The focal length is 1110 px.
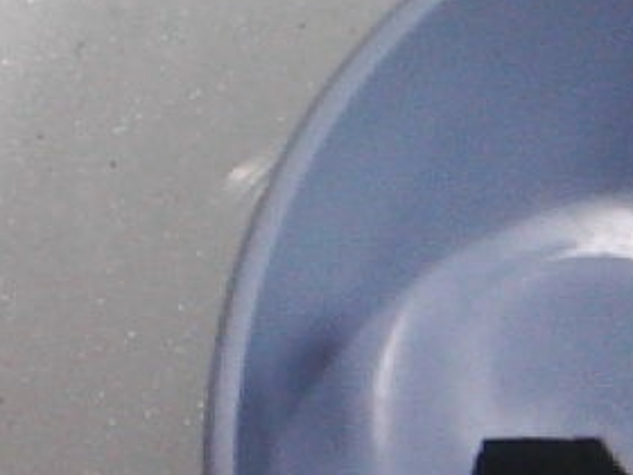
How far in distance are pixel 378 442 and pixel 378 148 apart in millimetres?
52

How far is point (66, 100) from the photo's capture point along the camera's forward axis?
0.548 ft

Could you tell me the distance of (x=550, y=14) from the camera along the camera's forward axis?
5.57 inches

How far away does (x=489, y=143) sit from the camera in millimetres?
160

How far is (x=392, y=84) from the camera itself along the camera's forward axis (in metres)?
0.126

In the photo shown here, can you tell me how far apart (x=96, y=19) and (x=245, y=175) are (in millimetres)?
34

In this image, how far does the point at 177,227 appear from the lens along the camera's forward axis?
0.553 feet

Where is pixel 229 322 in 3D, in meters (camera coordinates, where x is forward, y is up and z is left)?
(0.114, -0.009, 0.009)

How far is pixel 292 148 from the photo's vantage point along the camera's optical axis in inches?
4.56

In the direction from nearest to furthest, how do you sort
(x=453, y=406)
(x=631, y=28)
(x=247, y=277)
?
(x=247, y=277) → (x=631, y=28) → (x=453, y=406)

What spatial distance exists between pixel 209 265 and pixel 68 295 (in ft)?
0.072

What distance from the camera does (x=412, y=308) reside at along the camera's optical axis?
17.4cm

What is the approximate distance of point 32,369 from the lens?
0.530 ft

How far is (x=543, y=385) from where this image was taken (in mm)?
177

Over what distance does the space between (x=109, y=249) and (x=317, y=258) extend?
0.133ft

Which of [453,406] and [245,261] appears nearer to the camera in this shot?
[245,261]

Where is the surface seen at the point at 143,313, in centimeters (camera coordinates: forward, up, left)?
(16.6, -1.1, 2.6)

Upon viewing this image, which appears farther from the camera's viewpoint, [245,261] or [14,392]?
[14,392]

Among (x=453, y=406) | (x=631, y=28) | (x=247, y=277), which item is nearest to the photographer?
(x=247, y=277)

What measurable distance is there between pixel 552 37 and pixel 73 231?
73mm

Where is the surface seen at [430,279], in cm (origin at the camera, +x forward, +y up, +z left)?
(17.5, -0.7, -1.7)

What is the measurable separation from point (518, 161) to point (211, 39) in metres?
0.050
